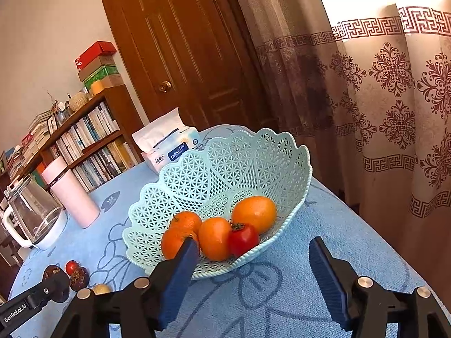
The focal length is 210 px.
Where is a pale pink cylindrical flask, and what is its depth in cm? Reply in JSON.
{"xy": [76, 199], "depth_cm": 33.3}
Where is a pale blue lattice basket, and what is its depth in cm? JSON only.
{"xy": [237, 167], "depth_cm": 29.1}
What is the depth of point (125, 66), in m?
1.001
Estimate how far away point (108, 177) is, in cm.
121.3
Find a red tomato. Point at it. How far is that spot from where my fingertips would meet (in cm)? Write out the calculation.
Where the fingertips would meet: pixel (253, 245), depth: about 12.9 cm
Red tomato: pixel (243, 237), depth: about 16.5 cm
Ahead = object depth - fingertip depth = 16.5 - 12.9 = 3.6 cm
Right of the fingertips: about -0.8 cm
Down from the fingertips: about 0.3 cm
Distance = sqrt(ahead^2 + right^2 + down^2) = sqrt(3.6^2 + (-0.8)^2 + 0.3^2) = 3.7 cm
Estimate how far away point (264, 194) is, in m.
0.254
